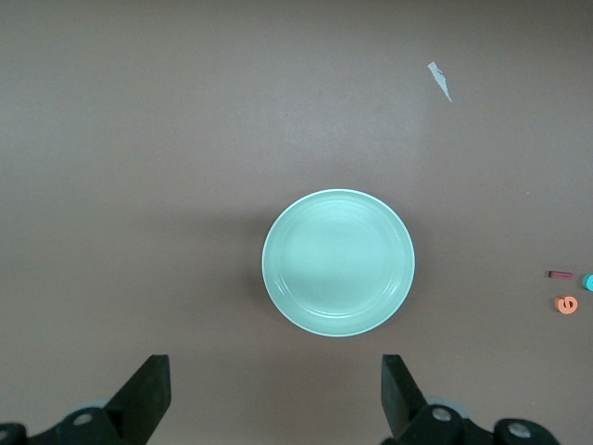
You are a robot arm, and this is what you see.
If the camera pans left, does the white paper scrap at pixel column 437, row 73 leave the frame earlier or later than whatever is at the centre right now?

Earlier.

Using clock directions with 12 straight ahead, is the white paper scrap at pixel column 437, row 73 nearer 9 o'clock or 3 o'clock for someone behind the camera facing the same way?

3 o'clock.

